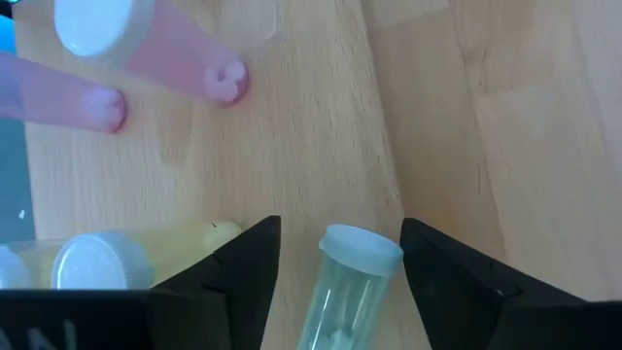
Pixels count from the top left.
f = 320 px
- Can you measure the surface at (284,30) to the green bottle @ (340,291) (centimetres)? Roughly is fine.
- 10 cm
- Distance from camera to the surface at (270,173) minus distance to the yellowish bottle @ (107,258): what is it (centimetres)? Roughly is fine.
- 5 cm
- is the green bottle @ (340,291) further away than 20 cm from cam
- No
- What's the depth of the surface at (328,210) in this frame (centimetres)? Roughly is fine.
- 12 cm
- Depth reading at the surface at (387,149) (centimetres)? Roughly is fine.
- 12 cm
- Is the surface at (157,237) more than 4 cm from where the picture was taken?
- Yes
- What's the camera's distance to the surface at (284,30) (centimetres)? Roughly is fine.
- 13 cm
